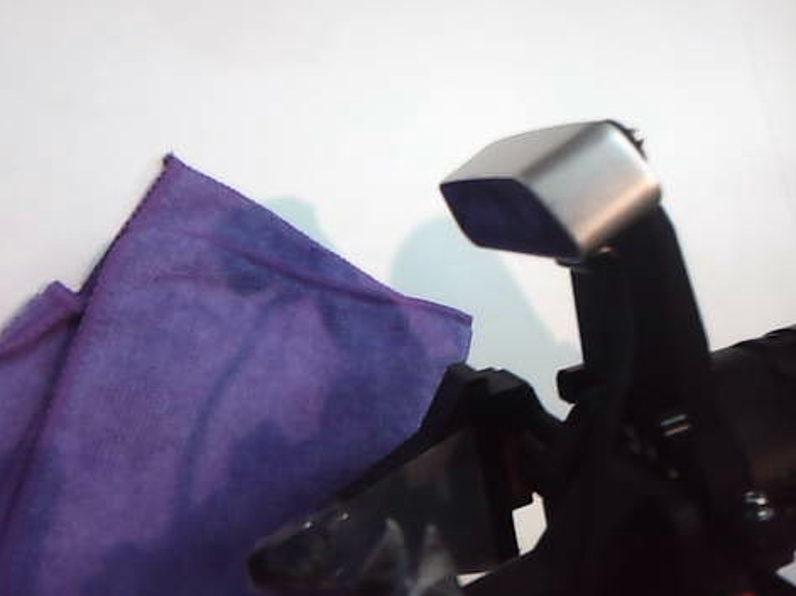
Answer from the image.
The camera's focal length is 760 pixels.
how much to nudge the hand left or right for the cloth @ (161, 412)
I need it in m.
=> Left 0.096 m
Along the tool's pointing axis, how far past the tip is the cloth @ (161, 412) (m)?
=> Around 0.126 m
